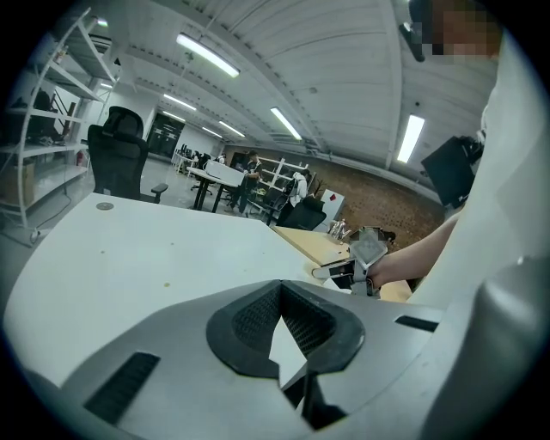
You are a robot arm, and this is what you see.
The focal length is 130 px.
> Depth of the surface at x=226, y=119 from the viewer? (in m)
4.18 m
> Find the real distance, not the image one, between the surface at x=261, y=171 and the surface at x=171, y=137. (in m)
5.20 m
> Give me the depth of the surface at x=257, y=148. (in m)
5.27 m
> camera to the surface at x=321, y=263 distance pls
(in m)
0.57 m
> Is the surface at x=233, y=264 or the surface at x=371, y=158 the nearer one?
the surface at x=233, y=264
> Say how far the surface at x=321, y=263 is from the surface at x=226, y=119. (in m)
5.89 m
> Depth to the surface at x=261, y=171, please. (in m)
2.80 m
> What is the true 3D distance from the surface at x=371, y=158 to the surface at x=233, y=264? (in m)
4.16 m
